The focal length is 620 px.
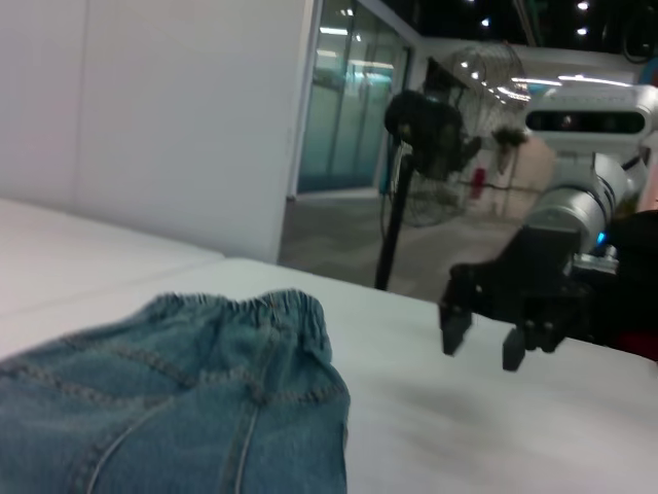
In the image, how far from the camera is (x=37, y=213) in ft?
3.36

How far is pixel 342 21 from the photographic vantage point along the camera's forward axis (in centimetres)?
590.6

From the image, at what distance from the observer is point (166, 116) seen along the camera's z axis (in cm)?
101.3

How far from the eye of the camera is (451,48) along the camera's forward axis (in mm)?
6630

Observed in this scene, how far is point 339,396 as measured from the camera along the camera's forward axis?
1.499 feet

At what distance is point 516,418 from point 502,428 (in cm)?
2.8

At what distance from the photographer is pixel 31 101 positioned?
1.09 m

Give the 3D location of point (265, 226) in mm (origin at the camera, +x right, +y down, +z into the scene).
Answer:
(-88, -36, 982)

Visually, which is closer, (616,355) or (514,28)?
(616,355)

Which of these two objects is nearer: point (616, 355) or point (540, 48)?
point (616, 355)

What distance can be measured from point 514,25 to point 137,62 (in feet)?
20.03

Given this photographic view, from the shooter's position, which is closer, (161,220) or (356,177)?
(161,220)

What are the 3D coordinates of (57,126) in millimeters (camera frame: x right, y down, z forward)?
(-454, -213, 1084)

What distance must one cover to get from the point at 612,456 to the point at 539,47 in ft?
21.43

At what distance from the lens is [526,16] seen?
6299 millimetres

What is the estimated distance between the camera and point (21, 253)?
77.3cm

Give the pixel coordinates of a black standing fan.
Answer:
(427,135)

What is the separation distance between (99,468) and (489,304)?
283 millimetres
